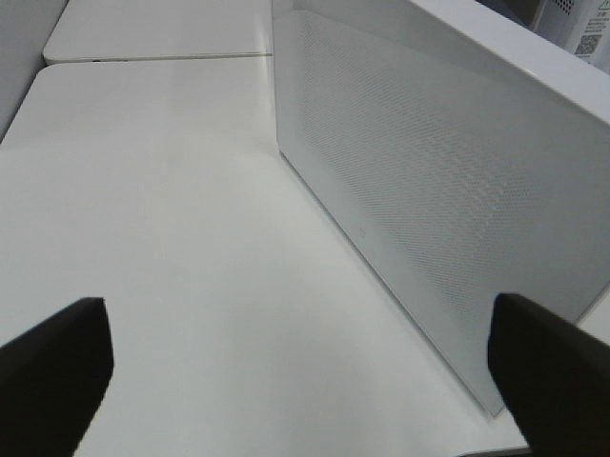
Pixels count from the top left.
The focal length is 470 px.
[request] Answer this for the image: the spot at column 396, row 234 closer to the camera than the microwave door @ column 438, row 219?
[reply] no
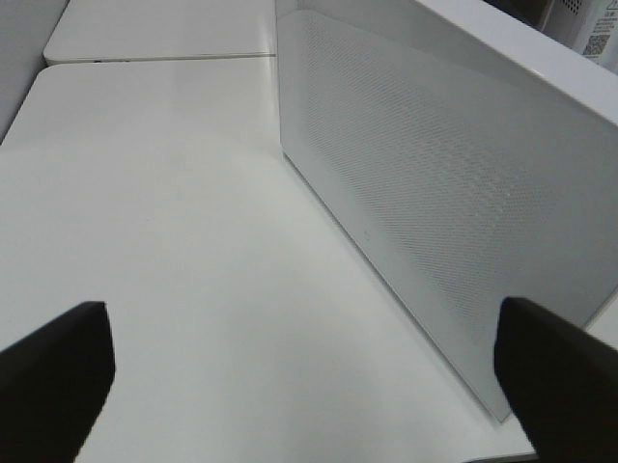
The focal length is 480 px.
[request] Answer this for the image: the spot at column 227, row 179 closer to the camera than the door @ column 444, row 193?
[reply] no
